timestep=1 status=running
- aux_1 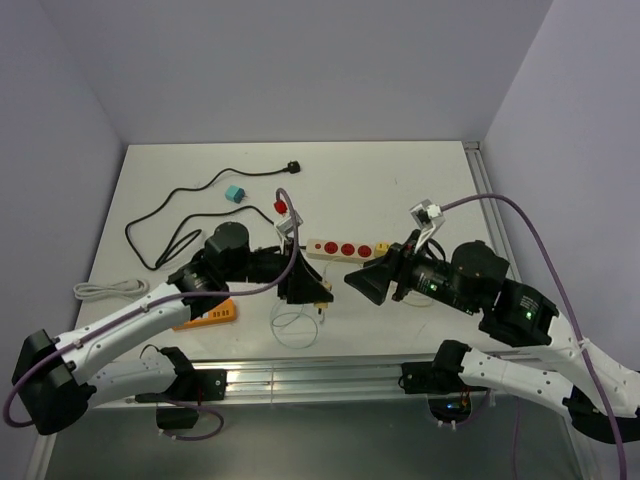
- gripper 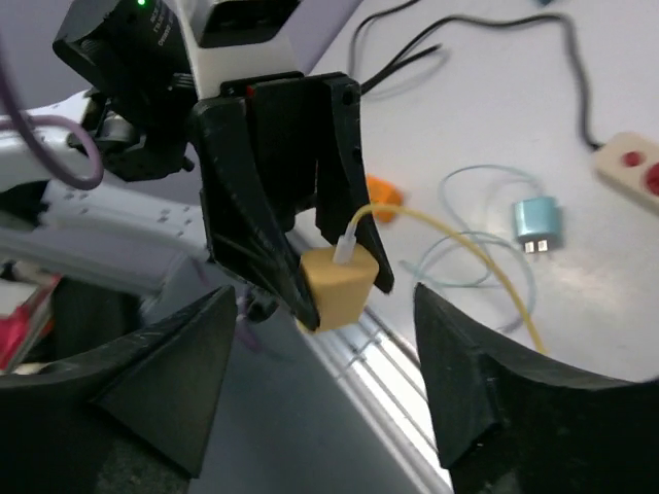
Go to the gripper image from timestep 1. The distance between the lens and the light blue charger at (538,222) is 41.1cm.
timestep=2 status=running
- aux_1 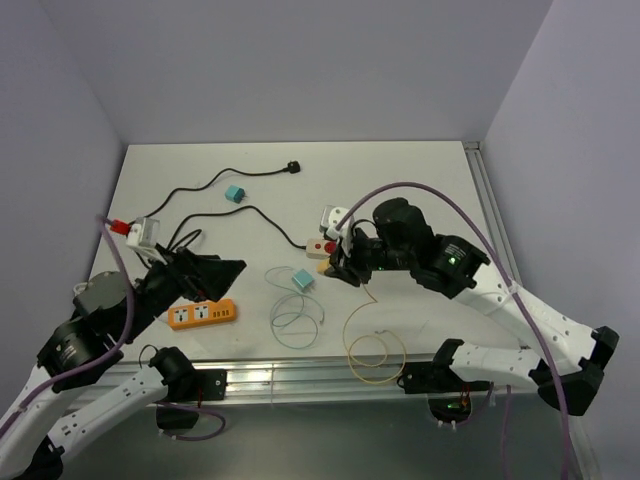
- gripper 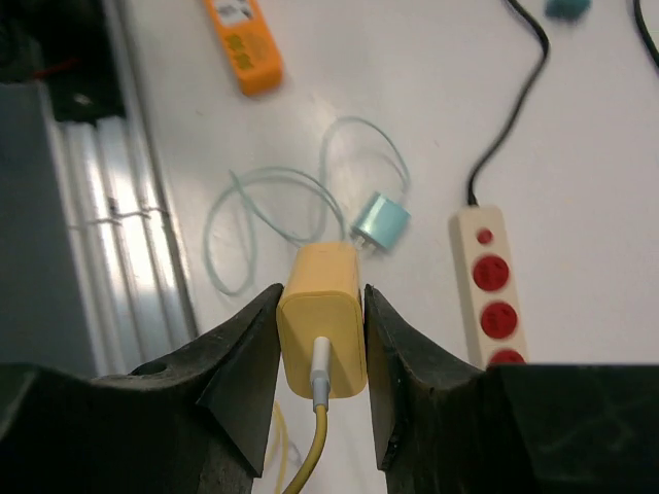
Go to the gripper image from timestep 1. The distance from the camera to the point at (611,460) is 4.4cm.
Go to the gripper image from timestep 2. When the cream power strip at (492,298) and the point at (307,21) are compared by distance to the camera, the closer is the cream power strip at (492,298).
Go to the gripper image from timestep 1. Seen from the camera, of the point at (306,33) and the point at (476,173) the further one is the point at (306,33).
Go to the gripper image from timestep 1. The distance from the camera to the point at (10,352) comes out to 115.8cm.
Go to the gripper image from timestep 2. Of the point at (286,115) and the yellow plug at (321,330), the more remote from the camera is the point at (286,115).
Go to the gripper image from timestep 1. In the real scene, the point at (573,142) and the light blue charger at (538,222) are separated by 11.3cm, point to point.
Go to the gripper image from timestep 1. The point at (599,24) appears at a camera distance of 47.4cm.
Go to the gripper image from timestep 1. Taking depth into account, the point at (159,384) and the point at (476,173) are 48.5cm apart.
